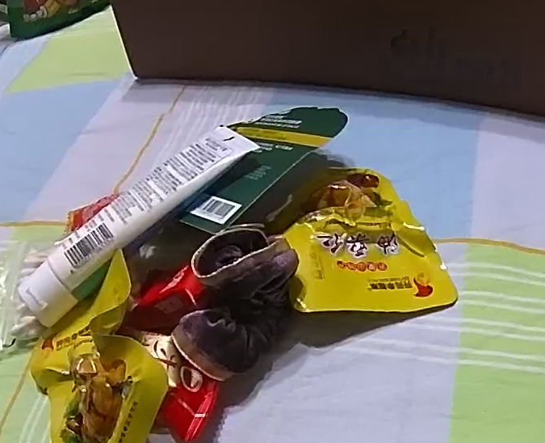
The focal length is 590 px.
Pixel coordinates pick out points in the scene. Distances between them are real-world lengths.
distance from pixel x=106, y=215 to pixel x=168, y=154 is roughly 4 inches
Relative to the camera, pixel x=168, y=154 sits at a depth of 16 inches.
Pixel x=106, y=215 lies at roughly 12 inches from the camera.
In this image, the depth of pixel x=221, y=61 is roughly 18 inches.
